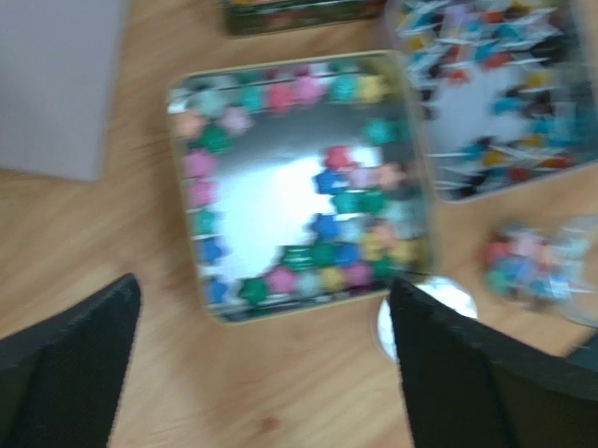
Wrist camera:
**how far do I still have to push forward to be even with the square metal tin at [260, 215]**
178 millimetres

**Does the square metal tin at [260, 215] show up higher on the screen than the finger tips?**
yes

